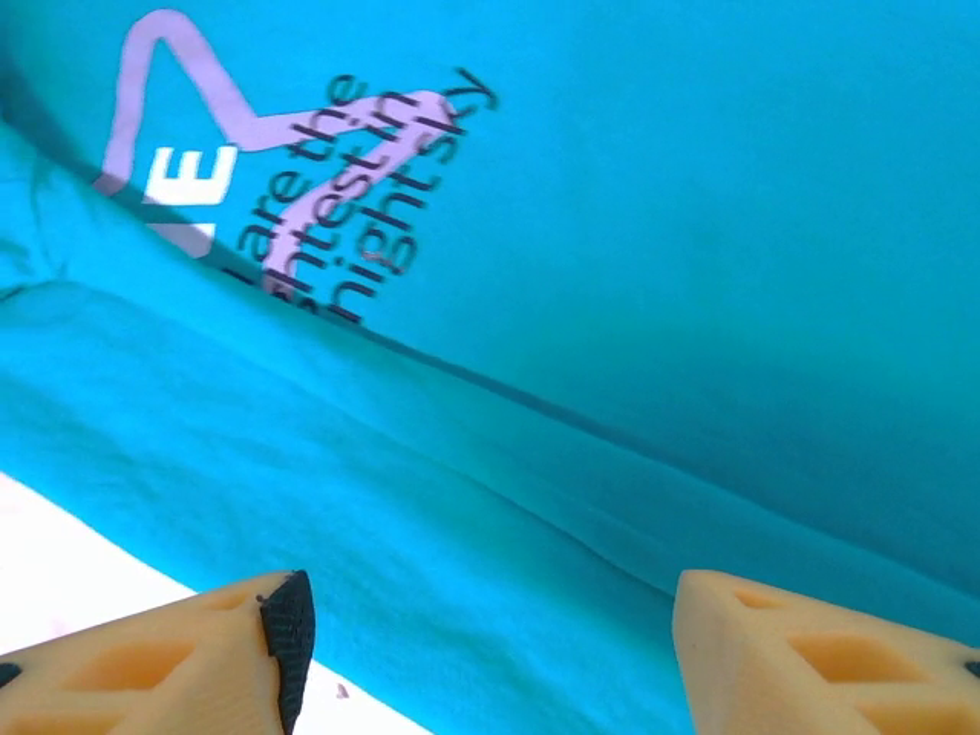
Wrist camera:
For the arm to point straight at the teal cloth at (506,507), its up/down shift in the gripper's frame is 3.2 cm down.
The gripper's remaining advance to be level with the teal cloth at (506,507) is 6.4 cm.
